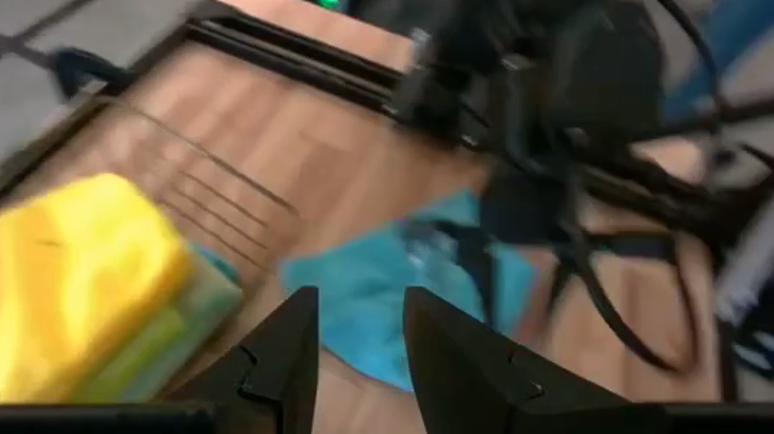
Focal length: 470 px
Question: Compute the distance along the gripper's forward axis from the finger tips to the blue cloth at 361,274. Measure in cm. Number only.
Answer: 32.6

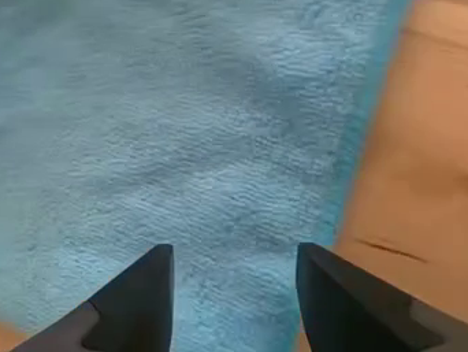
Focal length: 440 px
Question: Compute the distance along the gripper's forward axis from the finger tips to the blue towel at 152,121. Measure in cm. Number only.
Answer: 5.1

